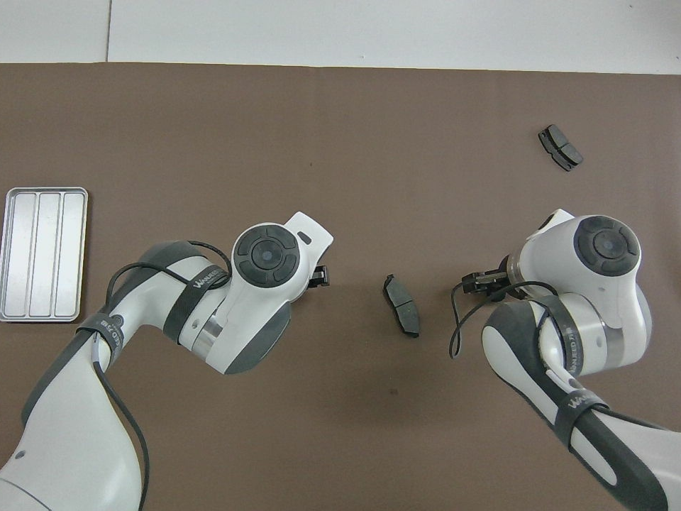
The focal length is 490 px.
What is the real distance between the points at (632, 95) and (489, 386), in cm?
61.9
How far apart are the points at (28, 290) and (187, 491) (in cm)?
44.5
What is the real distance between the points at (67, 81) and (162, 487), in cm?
76.2
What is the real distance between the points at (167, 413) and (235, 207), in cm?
38.2
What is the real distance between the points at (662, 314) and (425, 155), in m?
0.507
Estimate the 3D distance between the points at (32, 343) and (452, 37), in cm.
96.0
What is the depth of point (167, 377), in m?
0.851
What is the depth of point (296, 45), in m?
0.940
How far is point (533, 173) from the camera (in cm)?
89.9
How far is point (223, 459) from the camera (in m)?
0.829
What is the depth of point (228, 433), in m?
0.841
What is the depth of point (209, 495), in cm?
82.2
